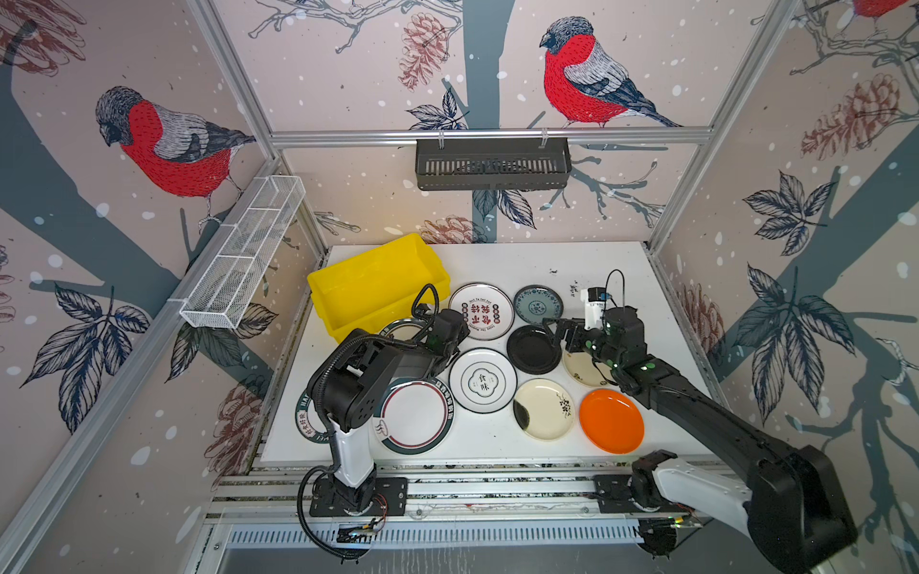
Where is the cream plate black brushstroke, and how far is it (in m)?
(543, 410), 0.866 m
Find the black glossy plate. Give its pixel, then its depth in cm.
(529, 350), 96.8 cm
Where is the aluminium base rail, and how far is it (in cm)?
(256, 506), 74.0 cm
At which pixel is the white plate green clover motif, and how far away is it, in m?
(482, 381), 0.912 m
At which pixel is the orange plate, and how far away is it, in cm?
(613, 421), 83.9 cm
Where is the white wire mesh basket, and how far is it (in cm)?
(258, 223), 87.3 cm
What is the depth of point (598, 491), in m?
0.742
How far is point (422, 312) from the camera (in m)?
0.891
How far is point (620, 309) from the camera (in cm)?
67.0
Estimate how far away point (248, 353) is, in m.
0.884
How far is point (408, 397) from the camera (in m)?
0.888
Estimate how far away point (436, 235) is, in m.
1.266
